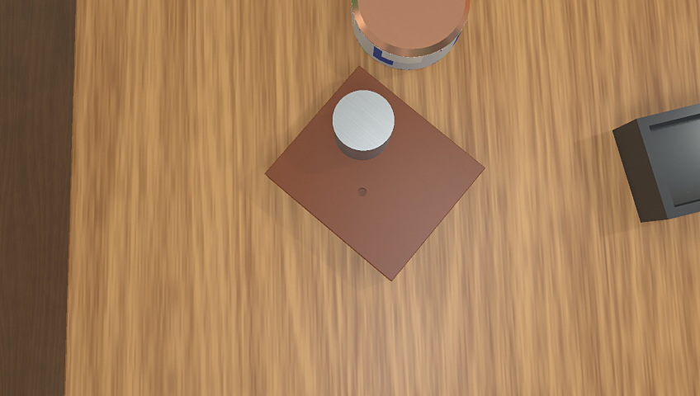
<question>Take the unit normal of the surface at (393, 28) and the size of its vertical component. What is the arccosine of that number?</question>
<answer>0 degrees</answer>
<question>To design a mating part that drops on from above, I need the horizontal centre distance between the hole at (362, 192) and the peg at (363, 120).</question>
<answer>4 cm</answer>
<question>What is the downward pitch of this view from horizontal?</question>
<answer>84 degrees</answer>
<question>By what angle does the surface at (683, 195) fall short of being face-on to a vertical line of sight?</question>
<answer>0 degrees</answer>
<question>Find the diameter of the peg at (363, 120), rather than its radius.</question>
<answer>4 cm</answer>
